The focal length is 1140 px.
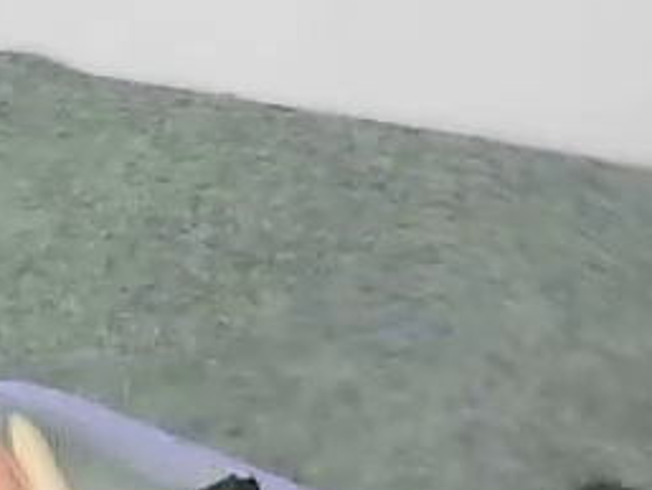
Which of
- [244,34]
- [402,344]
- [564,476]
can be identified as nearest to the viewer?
[564,476]

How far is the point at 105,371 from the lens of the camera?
411 mm

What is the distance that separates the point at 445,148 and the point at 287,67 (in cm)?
8.3

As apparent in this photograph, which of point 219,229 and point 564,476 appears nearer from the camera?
point 564,476

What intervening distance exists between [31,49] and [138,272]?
0.175 m

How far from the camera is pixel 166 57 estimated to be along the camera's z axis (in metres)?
0.549

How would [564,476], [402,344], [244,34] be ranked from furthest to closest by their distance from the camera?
[244,34] > [402,344] > [564,476]

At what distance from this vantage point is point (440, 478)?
0.370 metres

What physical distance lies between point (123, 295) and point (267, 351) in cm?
6.5

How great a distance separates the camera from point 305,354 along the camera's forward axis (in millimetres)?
414

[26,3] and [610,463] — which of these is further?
[26,3]

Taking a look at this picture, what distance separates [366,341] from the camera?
42.0 cm

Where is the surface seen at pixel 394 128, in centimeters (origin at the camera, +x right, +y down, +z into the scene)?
(3.2, -5.4, 52.6)

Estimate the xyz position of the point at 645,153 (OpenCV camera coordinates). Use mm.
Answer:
(140, -40, 500)

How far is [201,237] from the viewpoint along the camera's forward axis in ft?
1.537

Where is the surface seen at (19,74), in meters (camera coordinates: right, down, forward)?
(-0.148, -0.082, 0.561)

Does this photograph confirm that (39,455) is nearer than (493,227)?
Yes

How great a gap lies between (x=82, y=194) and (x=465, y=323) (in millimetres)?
177

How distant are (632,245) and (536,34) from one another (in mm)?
99

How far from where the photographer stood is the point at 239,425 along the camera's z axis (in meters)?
0.390

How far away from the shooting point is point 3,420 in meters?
0.393

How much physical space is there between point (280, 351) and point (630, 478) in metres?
0.131

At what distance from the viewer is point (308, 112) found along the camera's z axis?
1.759 feet
